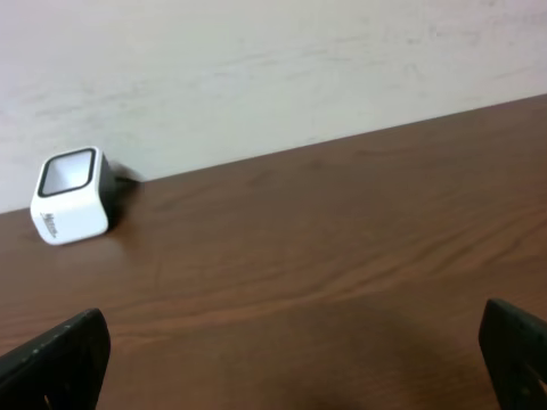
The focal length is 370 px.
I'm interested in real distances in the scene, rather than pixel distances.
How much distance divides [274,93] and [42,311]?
40.7cm

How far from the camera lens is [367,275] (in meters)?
0.330

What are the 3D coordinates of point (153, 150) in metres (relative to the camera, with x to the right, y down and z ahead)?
(-0.190, -0.086, 0.595)

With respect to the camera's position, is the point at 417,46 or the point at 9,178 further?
the point at 9,178

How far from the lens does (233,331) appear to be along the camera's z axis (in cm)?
30.9

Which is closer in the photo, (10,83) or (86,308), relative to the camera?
(86,308)

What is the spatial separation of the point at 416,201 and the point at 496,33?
33.6 cm

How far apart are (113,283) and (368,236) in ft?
0.902

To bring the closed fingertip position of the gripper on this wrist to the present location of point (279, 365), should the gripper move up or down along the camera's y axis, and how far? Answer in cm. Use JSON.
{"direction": "down", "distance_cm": 8.4}

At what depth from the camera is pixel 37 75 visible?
0.531 m

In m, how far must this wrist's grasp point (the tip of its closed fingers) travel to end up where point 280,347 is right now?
0.205

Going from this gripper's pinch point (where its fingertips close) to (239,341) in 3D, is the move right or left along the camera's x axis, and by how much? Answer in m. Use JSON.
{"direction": "left", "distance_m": 0.030}

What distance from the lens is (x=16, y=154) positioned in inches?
22.95

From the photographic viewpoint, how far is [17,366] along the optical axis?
2.73 inches

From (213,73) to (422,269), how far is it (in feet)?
1.310

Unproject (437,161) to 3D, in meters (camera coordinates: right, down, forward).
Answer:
(0.215, -0.058, 0.476)

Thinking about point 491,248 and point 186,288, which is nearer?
point 491,248

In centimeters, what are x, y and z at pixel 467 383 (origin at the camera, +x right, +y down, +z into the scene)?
(12.5, 11.5, 23.1)

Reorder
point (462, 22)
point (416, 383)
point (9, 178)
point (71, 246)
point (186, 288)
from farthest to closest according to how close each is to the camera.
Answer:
point (9, 178) > point (462, 22) > point (71, 246) > point (186, 288) > point (416, 383)

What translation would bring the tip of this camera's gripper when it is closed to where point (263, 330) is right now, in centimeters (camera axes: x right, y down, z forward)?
(-1.1, 6.9, 20.8)

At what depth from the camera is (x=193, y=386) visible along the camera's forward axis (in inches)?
10.80

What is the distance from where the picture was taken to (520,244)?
32.1 centimetres

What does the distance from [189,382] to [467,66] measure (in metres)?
0.578

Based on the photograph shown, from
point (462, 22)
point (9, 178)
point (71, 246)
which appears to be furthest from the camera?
point (9, 178)

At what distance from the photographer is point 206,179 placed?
574 millimetres

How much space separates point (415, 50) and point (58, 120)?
54.6 centimetres

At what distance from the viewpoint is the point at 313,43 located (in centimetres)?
53.2
